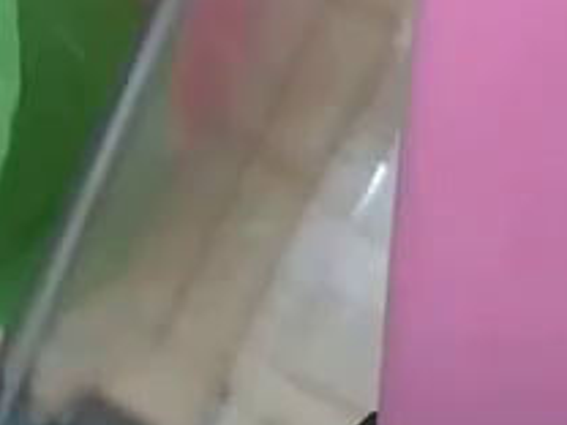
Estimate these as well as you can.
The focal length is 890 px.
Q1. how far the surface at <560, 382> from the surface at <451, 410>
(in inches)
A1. 0.4 in.

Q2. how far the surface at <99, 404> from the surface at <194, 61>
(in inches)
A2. 4.1 in.

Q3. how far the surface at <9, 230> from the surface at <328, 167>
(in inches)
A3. 3.0 in.

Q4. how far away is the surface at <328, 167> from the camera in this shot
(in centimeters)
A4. 23.1 cm.

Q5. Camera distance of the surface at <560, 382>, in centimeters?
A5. 7.3 cm.

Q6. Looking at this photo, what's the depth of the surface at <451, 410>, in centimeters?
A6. 7.5 cm.

